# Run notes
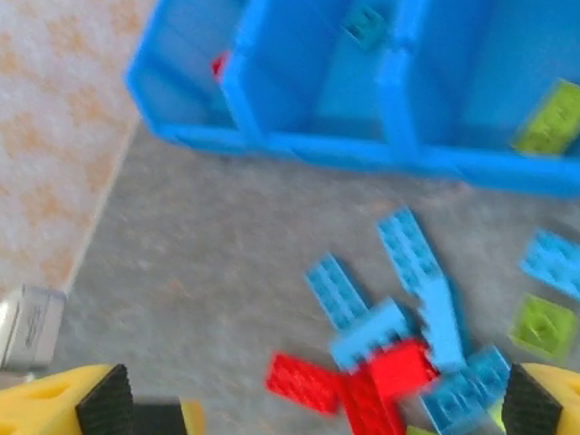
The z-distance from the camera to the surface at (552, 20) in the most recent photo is 41.2 cm.
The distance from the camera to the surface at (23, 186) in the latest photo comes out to 67.2 cm.
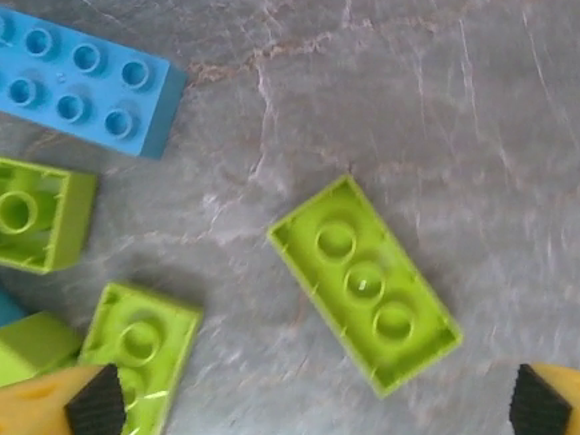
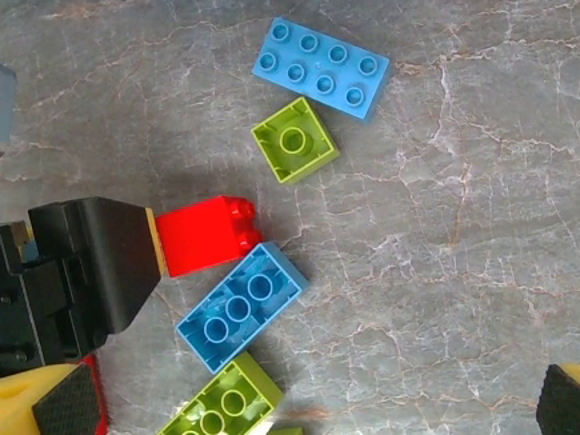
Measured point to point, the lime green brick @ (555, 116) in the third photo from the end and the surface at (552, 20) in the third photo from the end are 9.9 cm apart.
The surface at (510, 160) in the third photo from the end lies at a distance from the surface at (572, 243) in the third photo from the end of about 6.9 cm.
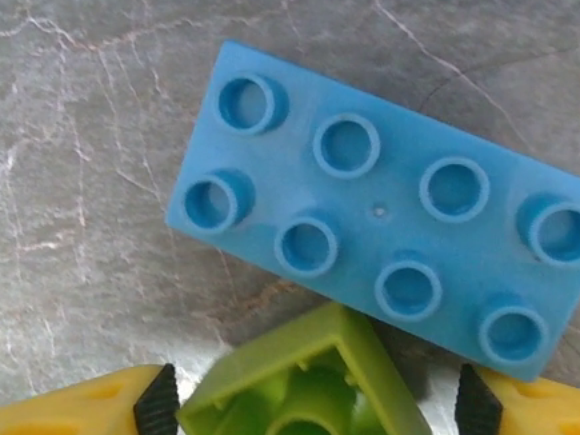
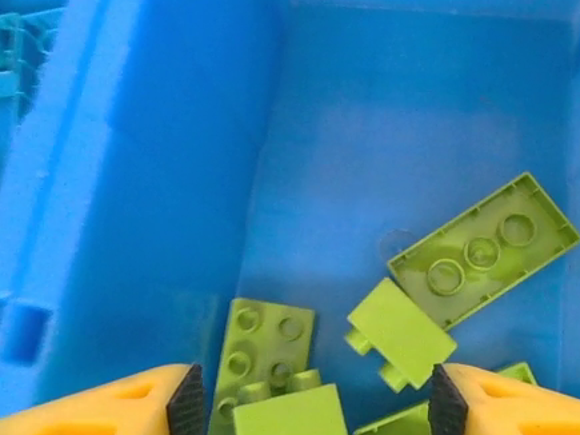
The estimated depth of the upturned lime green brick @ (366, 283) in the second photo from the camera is 17.3 cm.
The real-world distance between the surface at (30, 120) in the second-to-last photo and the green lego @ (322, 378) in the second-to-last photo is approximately 7.9 cm.
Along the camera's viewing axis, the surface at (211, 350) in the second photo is 18.4 cm out.
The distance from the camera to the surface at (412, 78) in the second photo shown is 17.4 cm.
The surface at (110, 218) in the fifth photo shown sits 12.1 cm from the camera.
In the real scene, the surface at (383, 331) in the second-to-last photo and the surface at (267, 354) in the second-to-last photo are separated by 2.4 cm, point to point.
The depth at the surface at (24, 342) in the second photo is 16.5 cm.
